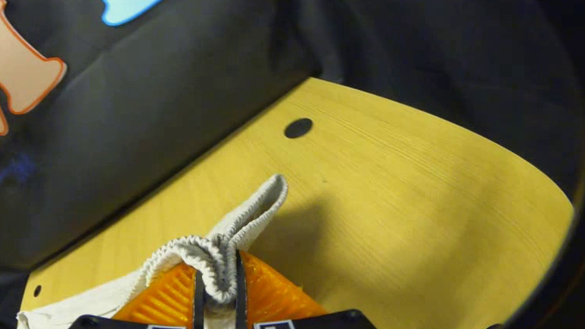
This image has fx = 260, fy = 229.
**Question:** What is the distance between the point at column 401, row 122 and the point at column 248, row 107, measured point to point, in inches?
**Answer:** around 12.4 inches

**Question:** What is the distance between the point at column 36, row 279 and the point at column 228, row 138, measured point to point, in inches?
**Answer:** around 30.7 inches

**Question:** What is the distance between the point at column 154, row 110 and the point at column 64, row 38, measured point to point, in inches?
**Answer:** around 10.2 inches

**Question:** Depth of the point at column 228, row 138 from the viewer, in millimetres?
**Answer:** around 530 millimetres

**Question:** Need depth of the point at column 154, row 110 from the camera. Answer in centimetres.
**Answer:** around 40.9 centimetres

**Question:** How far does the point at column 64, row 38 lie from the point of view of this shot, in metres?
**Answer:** around 0.255 metres

